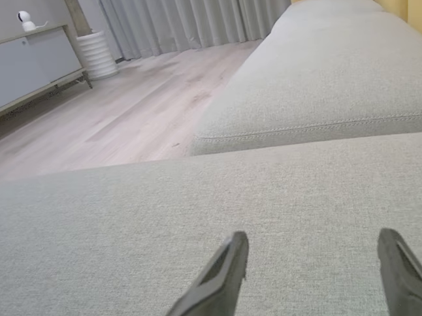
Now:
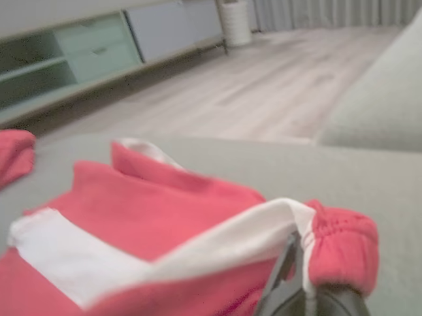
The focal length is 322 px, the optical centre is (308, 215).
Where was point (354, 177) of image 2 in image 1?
[203, 175]
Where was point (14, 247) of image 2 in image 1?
out of view
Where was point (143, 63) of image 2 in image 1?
out of view
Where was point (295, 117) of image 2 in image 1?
[176, 140]
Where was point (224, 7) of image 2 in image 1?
[78, 40]
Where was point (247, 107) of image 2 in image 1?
[123, 138]
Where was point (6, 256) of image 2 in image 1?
out of view
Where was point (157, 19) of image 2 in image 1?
out of view
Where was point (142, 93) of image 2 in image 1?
out of view
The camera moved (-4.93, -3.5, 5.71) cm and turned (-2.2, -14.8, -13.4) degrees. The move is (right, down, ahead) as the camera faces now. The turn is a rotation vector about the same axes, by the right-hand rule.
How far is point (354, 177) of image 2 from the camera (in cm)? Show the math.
Match in image 1: (203, 175)
Lens distortion: small
Without the rotation = (203, 175) rotated by (2.2, 14.8, 13.4) degrees = (301, 152)
Shift in x = 301 - 354 = -53 px
Pixels from centre = 301 - 308 = -7 px
Depth = (focal length × move right - pixels from centre × move ahead) / shift = (322 × (-4.93) - (-7) × 5.71) / (-53) = (-1587.46 - (-39.97)) / (-53) = -1547.49 / (-53) = 29.2 cm
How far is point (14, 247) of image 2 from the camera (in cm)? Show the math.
Match in image 1: out of view, so can't triangulate
Depth by eye ≈ 22.4 cm
